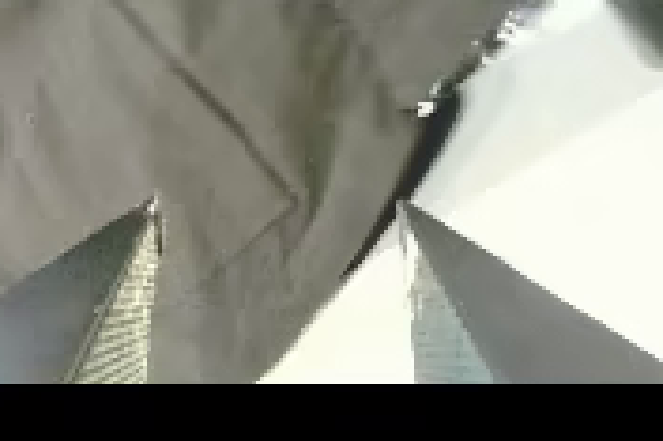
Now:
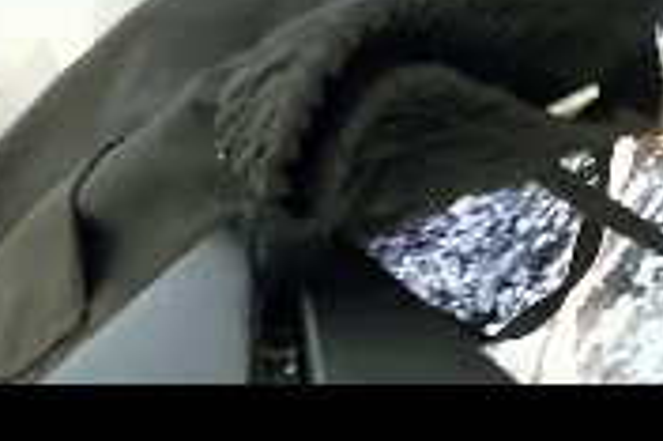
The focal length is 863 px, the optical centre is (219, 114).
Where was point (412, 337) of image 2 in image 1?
on the gripper
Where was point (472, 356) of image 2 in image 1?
on the gripper
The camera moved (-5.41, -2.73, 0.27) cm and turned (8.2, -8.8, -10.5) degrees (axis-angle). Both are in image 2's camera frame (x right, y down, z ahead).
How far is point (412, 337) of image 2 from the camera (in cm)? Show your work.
Match in image 1: it moves with the camera, so can't triangulate
Depth ~ 11.5 cm
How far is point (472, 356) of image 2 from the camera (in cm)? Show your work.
Match in image 1: it moves with the camera, so can't triangulate
Depth ~ 11.1 cm
